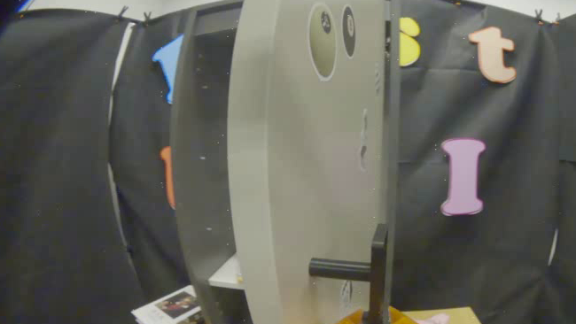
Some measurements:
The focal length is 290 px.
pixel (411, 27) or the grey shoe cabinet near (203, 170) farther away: pixel (411, 27)
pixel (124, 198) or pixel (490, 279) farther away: pixel (124, 198)
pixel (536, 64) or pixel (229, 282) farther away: pixel (536, 64)
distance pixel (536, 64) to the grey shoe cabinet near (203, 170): 121.7 centimetres
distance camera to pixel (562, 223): 72.5 centimetres
